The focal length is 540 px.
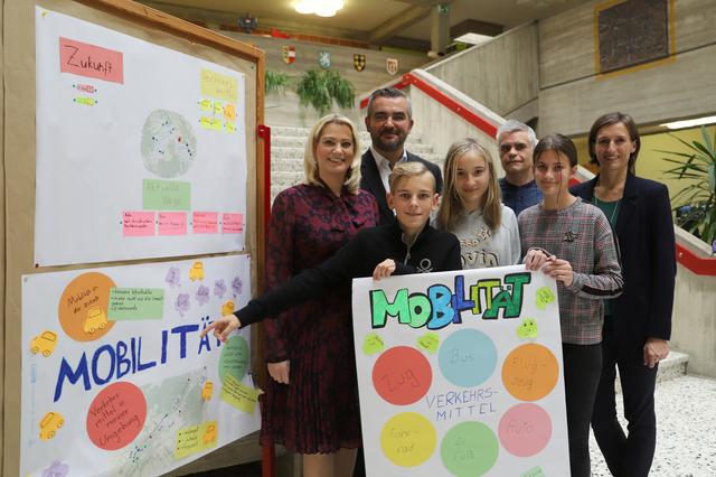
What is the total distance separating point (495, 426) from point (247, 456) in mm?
1506

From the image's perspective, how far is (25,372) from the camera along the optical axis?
4.90 feet

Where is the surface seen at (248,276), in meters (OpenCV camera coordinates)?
(-0.44, 0.15, 2.20)

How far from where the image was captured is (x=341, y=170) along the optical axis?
6.75 feet

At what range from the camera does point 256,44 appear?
9.59 metres

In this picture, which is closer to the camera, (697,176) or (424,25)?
(697,176)

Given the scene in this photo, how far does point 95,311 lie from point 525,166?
192cm

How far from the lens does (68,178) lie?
1566 millimetres

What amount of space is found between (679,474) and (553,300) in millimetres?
1623

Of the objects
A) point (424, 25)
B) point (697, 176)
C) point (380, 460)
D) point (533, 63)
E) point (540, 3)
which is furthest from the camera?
point (424, 25)

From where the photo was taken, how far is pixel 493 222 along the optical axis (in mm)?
2037

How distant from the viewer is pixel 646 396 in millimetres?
2217

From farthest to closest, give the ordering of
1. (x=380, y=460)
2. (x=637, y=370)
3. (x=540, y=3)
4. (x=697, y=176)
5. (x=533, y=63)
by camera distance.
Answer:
(x=533, y=63) > (x=540, y=3) > (x=697, y=176) > (x=637, y=370) > (x=380, y=460)

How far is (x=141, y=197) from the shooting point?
5.83 feet

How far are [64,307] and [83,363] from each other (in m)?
0.18

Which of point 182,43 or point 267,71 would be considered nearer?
point 182,43

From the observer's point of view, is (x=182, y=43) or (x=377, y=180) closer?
(x=182, y=43)

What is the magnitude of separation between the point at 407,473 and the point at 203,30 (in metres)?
1.71

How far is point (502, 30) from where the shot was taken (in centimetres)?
1233

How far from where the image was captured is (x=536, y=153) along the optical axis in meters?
2.07

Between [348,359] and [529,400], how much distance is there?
0.66 meters

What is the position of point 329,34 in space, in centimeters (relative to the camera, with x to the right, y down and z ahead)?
(-63, -450, 1202)

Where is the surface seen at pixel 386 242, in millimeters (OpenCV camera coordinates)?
(101, 14, 1924)
